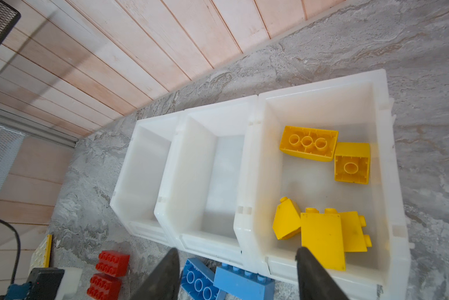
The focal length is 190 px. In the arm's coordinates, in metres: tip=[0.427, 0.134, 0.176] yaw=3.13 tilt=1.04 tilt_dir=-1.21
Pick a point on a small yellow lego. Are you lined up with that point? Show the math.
Small yellow lego: pixel (286, 226)
Where the gripper would land, going straight down: (309, 253)
Offset right in the image ~ -0.011 m
Offset up in the image ~ 0.025 m
Image right, in the arm's axes = (cos(yaw), sin(yaw)) = (cos(3.13), sin(3.13)) = (-1.000, 0.012)
Image up, in the arm's axes = (-sin(yaw), cos(yaw)) = (-0.012, -1.000)
Move = offset right * image right + offset up * image up = -0.011 * (-1.000, 0.012) + 0.025 * (-0.012, -1.000) = (0.011, -0.025) m
Goal = tip + move = (0.427, 0.134) + (0.011, -0.025) = (0.438, 0.109) m
Length of the move = sqrt(0.011**2 + (-0.025)**2) = 0.027 m
Lined up (within 0.02 m)? 0.027 >= 0.02, so no
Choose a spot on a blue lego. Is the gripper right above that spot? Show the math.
Blue lego: pixel (197, 278)
Where the gripper would land, going straight down: (309, 253)
Offset right in the image ~ -0.142 m
Offset up in the image ~ -0.027 m
Image right, in the arm's axes = (cos(yaw), sin(yaw)) = (cos(3.13), sin(3.13)) = (-1.000, 0.012)
Image up, in the arm's axes = (-sin(yaw), cos(yaw)) = (-0.012, -1.000)
Move = offset right * image right + offset up * image up = -0.142 * (-1.000, 0.012) + (-0.027) * (-0.012, -1.000) = (0.142, 0.025) m
Goal = tip + move = (0.427, 0.134) + (0.142, 0.025) = (0.569, 0.159) m
Length of the move = sqrt(0.142**2 + 0.025**2) = 0.144 m
Lined up (within 0.02 m)? 0.144 >= 0.02, so no
